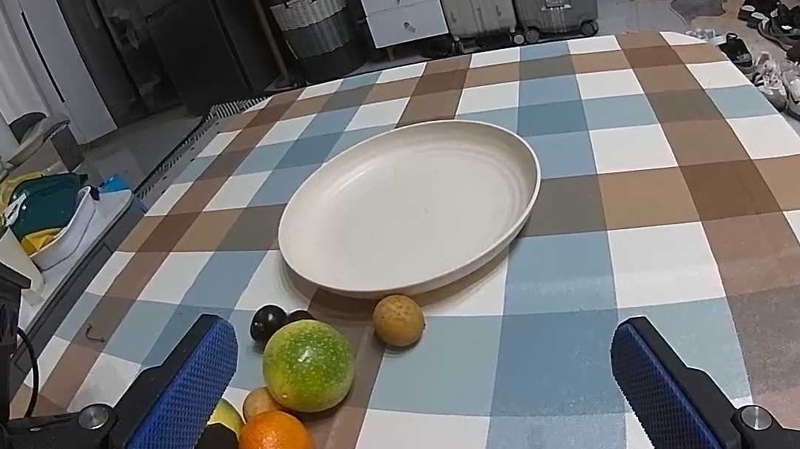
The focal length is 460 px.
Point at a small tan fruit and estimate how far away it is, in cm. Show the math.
Pixel: (396, 315)
Endpoints: (374, 321), (423, 321)
Apparent size = 423 - 374 = 49 px
Actual size ~ 2.7 cm
Depth = focal length * actual size / apparent size = 460 * 2.7 / 49 = 25.3 cm
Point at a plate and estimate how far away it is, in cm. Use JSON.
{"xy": [417, 205], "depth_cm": 35.0}
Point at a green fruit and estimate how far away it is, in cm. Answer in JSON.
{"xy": [310, 355], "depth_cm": 20.6}
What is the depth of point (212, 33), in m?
2.016
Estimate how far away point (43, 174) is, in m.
0.741
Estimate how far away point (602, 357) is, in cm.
21.0
